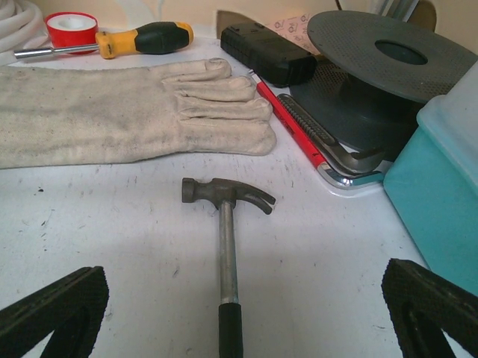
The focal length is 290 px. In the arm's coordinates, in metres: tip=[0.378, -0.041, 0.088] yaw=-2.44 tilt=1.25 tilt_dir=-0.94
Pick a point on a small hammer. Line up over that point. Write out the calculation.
Small hammer: at (222, 193)
Where the gripper would land: (215, 338)
Error right in the picture ≈ -0.002 m
Error up in the picture ≈ 0.088 m
Picture right, in the arm's axes = (cos(yaw), sin(yaw)) = (cos(-2.44), sin(-2.44)) = (-0.764, -0.645)
Picture up, in the arm's axes = (-sin(yaw), cos(yaw)) = (0.645, -0.764)
Move = error right × picture right + error up × picture up = -0.002 × (-0.764, -0.645) + 0.088 × (0.645, -0.764) = (0.058, -0.066) m
Target = tip + move = (0.378, -0.041) + (0.058, -0.066) = (0.436, -0.107) m
Length of the move = √(0.058² + (-0.066)²) = 0.088 m
Lined up before the move (within 0.02 m)? 0.088 ≥ 0.02, so no
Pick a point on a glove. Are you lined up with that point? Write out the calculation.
Glove: at (65, 117)
Where the gripper would land: (215, 338)
Error right in the picture ≈ -0.124 m
Error up in the picture ≈ 0.139 m
Picture right, in the arm's axes = (cos(yaw), sin(yaw)) = (cos(-2.44), sin(-2.44)) = (-0.764, -0.645)
Picture up, in the arm's axes = (-sin(yaw), cos(yaw)) = (0.645, -0.764)
Move = error right × picture right + error up × picture up = -0.124 × (-0.764, -0.645) + 0.139 × (0.645, -0.764) = (0.184, -0.026) m
Target = tip + move = (0.378, -0.041) + (0.184, -0.026) = (0.562, -0.067) m
Length of the move = √(0.184² + (-0.026)²) = 0.186 m
Lined up (within 0.02 m)? 0.186 ≥ 0.02, so no
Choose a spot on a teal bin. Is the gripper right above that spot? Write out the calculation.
Teal bin: at (430, 183)
Where the gripper would land: (215, 338)
Error right in the picture ≈ 0.136 m
Error up in the picture ≈ 0.091 m
Picture right, in the arm's axes = (cos(yaw), sin(yaw)) = (cos(-2.44), sin(-2.44)) = (-0.764, -0.645)
Picture up, in the arm's axes = (-sin(yaw), cos(yaw)) = (0.645, -0.764)
Move = error right × picture right + error up × picture up = 0.136 × (-0.764, -0.645) + 0.091 × (0.645, -0.764) = (-0.045, -0.157) m
Target = tip + move = (0.378, -0.041) + (-0.045, -0.157) = (0.333, -0.198) m
Length of the move = √((-0.045)² + (-0.157)²) = 0.163 m
Lined up (within 0.02 m)? 0.163 ≥ 0.02, so no
